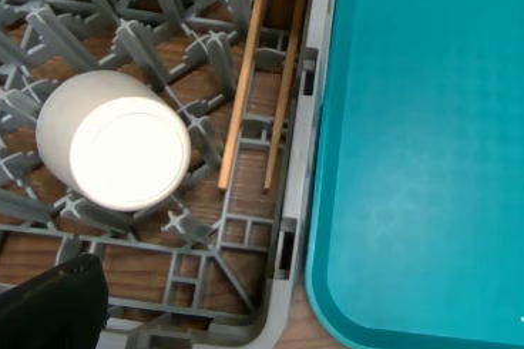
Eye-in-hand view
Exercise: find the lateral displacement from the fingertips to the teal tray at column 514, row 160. It comes to 141 mm right.
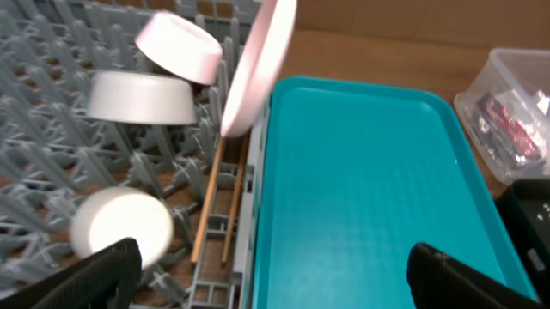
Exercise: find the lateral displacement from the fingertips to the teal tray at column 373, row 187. It comes to 131 mm right.
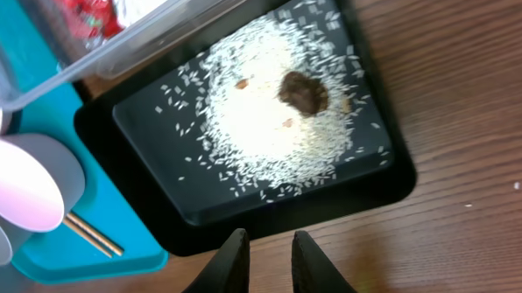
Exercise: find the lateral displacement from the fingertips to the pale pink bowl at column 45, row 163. It comes to 234 mm left.
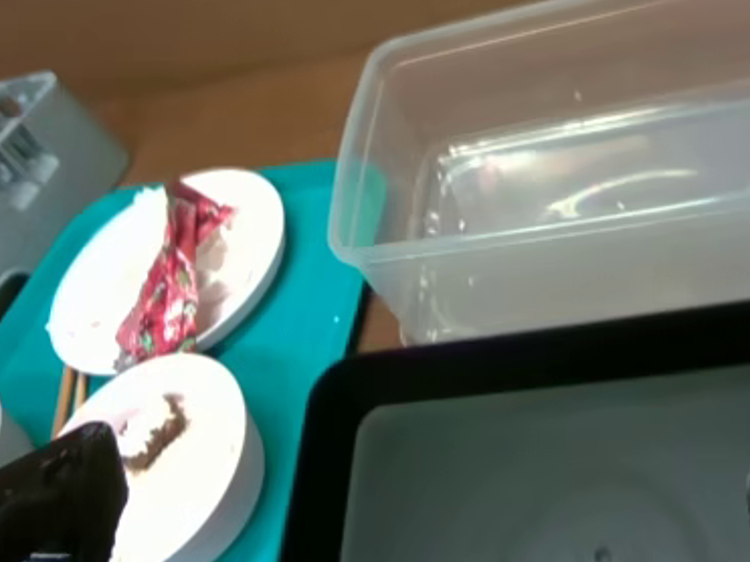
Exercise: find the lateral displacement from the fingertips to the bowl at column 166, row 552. It comes to 121 mm left.
